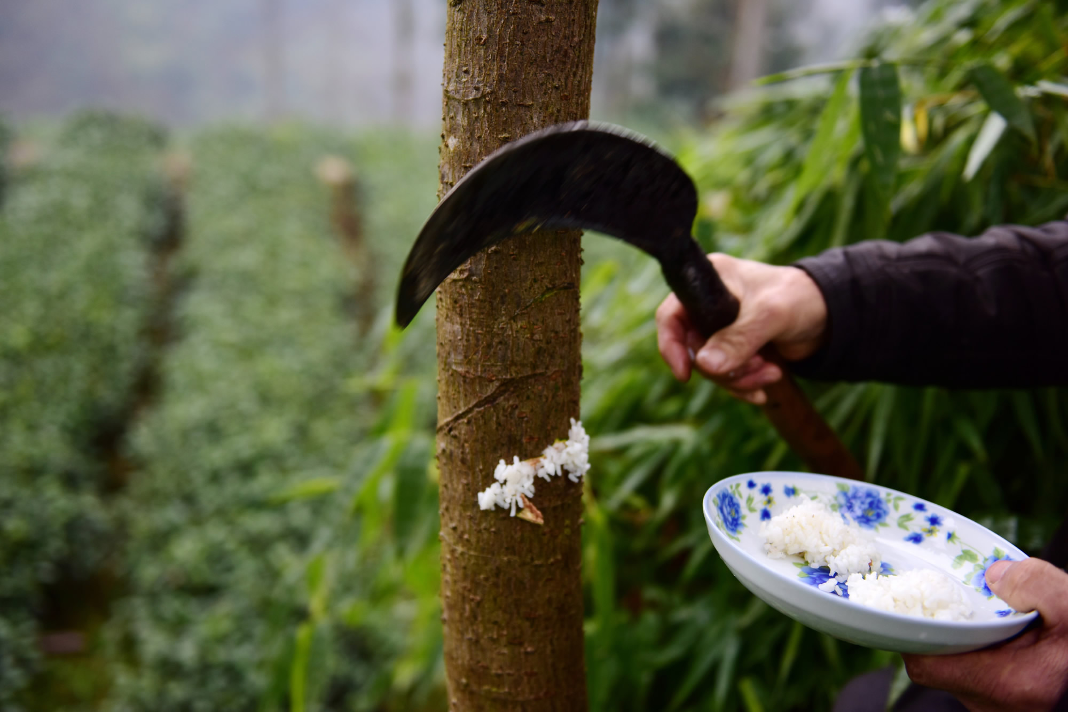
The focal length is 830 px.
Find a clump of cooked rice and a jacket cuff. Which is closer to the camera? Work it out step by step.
Clump of cooked rice: at (911, 593), depth: about 47.5 cm
Jacket cuff: at (836, 315), depth: about 67.3 cm
Compare the depths: 47.5 < 67.3
Closer: clump of cooked rice
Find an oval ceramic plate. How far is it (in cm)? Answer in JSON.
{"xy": [896, 546], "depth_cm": 57.4}
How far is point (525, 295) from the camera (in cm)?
53.6
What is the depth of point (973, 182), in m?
0.94
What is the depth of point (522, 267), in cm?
53.1
